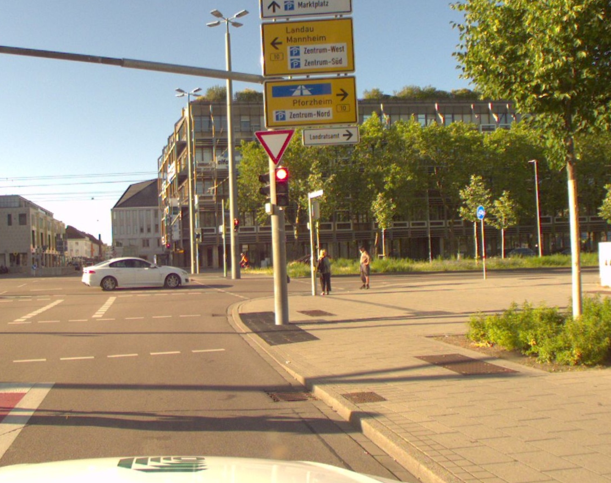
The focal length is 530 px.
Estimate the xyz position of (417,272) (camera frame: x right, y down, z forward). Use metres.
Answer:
(5.75, 1.72, 32.64)

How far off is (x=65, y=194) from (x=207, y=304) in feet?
65.4

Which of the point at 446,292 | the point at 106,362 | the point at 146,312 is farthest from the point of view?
the point at 446,292

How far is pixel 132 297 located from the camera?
18675mm

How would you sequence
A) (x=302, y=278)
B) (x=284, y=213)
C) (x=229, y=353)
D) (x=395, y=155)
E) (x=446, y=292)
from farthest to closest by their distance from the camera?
(x=284, y=213) > (x=395, y=155) > (x=302, y=278) > (x=446, y=292) > (x=229, y=353)

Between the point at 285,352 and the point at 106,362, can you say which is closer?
the point at 106,362

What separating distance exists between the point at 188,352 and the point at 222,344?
3.10 feet

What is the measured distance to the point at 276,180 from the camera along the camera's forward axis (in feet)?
194

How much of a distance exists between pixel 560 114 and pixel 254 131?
211 inches

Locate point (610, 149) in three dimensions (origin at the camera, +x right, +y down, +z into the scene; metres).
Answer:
(32.03, -9.91, 71.29)

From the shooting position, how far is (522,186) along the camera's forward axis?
66640 mm

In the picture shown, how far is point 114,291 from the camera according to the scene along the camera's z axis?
2167 cm

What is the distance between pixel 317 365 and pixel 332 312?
20.2 feet

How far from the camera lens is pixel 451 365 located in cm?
716

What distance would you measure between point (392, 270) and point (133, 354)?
25800 millimetres

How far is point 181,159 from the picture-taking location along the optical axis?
7195 cm

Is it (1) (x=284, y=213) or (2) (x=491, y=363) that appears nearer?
(2) (x=491, y=363)

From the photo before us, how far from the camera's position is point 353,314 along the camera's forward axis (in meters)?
13.0

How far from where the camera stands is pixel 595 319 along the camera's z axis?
772 centimetres

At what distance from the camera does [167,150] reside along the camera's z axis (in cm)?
7493

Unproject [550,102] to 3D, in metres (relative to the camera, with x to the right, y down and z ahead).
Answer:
(3.13, -1.85, 8.52)

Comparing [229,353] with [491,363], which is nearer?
[491,363]

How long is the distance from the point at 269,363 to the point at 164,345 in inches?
84.3
